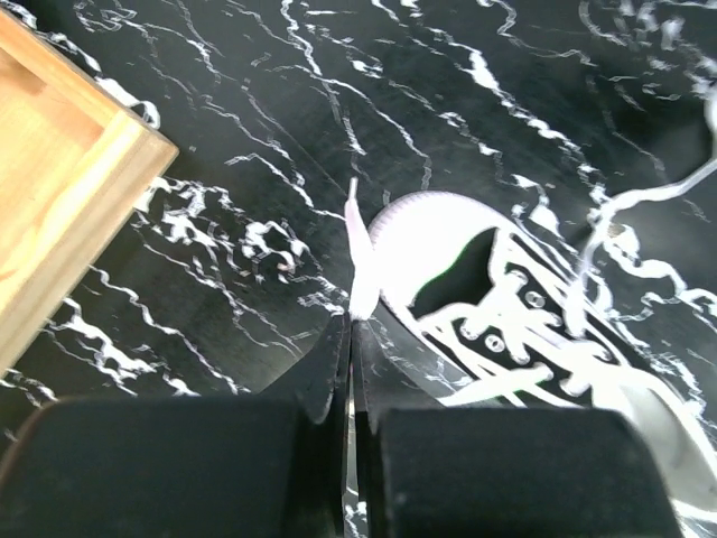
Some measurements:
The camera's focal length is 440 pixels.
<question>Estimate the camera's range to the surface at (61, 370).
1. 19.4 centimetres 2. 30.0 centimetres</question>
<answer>2</answer>
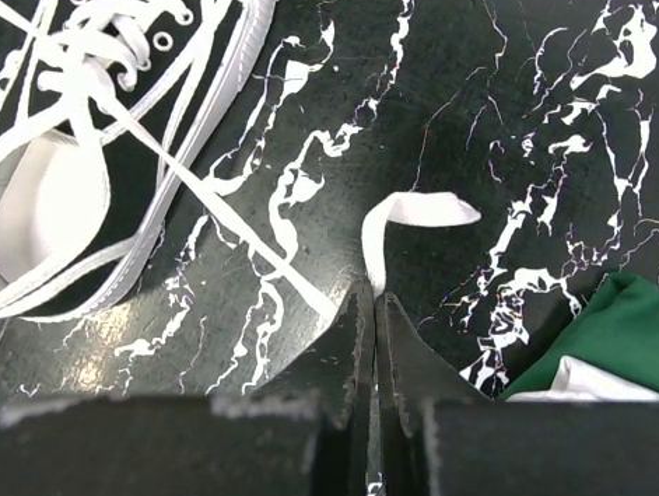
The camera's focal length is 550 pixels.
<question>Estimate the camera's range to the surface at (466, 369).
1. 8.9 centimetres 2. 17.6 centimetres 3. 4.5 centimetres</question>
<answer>1</answer>
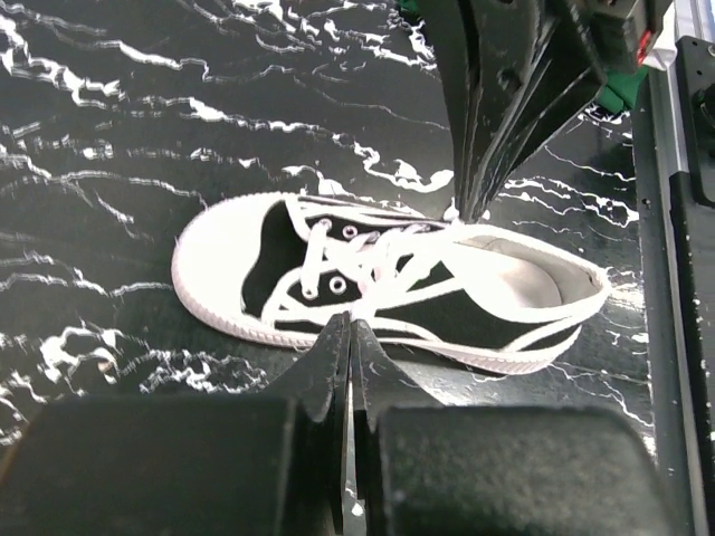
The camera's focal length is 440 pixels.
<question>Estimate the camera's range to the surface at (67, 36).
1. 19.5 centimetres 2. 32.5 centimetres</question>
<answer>2</answer>
